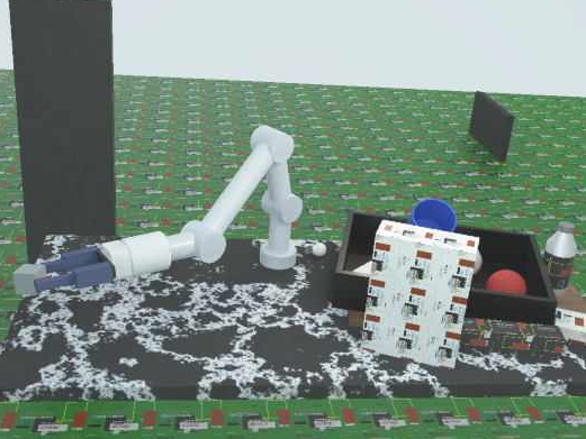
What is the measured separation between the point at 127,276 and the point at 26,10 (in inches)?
47.45

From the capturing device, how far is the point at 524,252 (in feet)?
5.407

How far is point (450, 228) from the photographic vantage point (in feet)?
5.152

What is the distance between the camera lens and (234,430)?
2.168 metres

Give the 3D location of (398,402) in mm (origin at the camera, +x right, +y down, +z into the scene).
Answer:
(323, 561, 2345)

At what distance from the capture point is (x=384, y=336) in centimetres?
129.6

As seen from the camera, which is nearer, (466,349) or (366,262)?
(466,349)

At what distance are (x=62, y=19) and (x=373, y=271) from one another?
1.360m

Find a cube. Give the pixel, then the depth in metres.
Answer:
[28, 279], 1.190 metres

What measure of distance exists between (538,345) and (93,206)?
4.992 feet

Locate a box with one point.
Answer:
(512,338)

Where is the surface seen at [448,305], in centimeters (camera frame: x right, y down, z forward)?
(25.1, 14.0, 124.1)

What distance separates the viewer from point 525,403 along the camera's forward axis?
7.838 feet

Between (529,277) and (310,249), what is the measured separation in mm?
453

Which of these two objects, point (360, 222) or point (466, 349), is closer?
point (466, 349)

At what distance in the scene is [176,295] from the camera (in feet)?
4.713

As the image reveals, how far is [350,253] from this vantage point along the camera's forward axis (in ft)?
5.422

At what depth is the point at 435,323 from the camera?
125.9 cm

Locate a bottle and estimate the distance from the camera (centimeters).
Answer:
(560, 257), 151.7 centimeters
